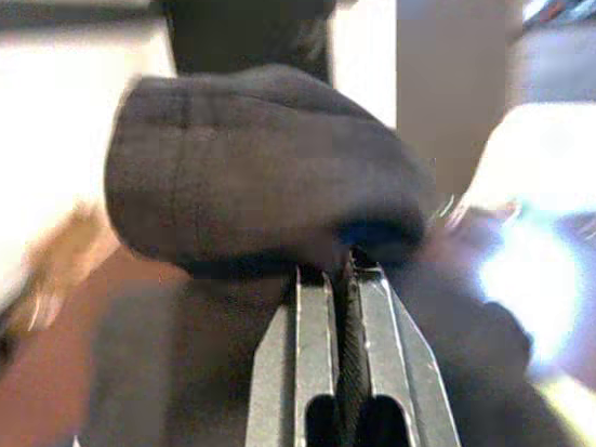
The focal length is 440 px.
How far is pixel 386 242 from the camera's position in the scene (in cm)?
11.2

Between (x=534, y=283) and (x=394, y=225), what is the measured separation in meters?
0.454

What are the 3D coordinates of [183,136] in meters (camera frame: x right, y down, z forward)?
(-0.028, -0.021, 0.106)

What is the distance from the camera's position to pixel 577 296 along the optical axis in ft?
1.488

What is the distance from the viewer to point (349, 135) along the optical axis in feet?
0.360

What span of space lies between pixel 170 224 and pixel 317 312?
0.044 metres

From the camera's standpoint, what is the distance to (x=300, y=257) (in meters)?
0.097

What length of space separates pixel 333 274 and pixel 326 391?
0.033 meters

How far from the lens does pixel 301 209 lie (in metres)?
0.095

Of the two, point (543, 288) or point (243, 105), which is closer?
point (243, 105)

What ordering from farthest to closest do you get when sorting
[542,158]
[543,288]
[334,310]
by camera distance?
[542,158], [543,288], [334,310]

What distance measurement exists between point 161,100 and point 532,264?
0.513 m

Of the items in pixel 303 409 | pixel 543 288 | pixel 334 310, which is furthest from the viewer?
pixel 543 288

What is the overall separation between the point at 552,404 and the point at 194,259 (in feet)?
0.364

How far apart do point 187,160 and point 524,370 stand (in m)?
0.118

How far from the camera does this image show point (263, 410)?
6.7 centimetres

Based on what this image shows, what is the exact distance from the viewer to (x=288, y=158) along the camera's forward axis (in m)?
0.101

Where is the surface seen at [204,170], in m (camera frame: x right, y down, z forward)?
(-0.022, -0.012, 0.102)

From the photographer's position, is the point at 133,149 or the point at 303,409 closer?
the point at 303,409

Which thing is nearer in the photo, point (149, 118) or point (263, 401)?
point (263, 401)

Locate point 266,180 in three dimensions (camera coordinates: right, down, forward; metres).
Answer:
(-0.007, -0.010, 0.099)

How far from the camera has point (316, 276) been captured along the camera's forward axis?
0.309ft

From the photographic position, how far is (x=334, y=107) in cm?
11.4
